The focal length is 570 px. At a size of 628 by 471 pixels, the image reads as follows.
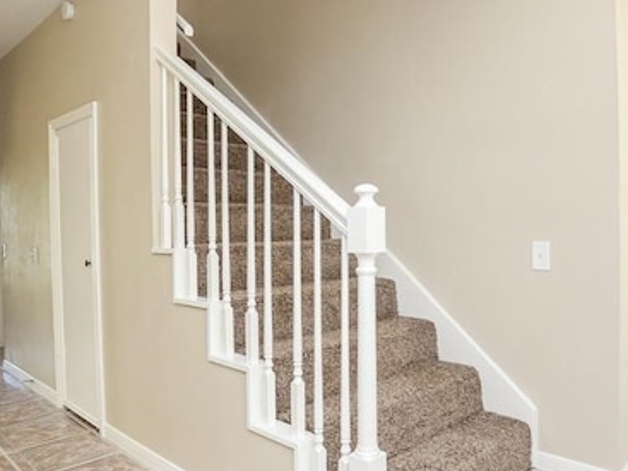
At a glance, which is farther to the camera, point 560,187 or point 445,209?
point 445,209

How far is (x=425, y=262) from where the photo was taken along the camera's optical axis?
2.86m

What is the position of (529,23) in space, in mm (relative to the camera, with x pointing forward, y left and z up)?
(2385, -947, 932)

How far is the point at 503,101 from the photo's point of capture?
2.48 meters

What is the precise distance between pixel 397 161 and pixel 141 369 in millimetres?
1641

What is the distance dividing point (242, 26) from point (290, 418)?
2998 mm

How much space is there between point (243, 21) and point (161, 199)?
2014mm

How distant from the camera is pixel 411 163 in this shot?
291cm

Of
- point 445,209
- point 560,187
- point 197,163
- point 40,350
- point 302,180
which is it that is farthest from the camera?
point 40,350

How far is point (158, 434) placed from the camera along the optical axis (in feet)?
8.91

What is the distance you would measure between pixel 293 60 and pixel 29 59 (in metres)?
1.90

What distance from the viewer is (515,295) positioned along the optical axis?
247cm

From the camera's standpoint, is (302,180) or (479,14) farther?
(479,14)

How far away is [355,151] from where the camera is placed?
10.6ft

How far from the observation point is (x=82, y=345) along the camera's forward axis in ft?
11.4

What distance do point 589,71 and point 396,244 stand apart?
1.28 meters

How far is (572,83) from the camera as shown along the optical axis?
2.25 metres

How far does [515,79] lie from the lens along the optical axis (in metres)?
2.44

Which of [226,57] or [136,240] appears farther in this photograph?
[226,57]

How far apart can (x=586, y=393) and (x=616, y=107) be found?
1177mm

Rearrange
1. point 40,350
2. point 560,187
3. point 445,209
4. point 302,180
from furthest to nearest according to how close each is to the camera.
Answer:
1. point 40,350
2. point 445,209
3. point 560,187
4. point 302,180

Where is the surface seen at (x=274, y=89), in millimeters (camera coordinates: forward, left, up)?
(3808, 248, 966)

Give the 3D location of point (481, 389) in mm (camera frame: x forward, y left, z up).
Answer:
(2604, -794, -725)
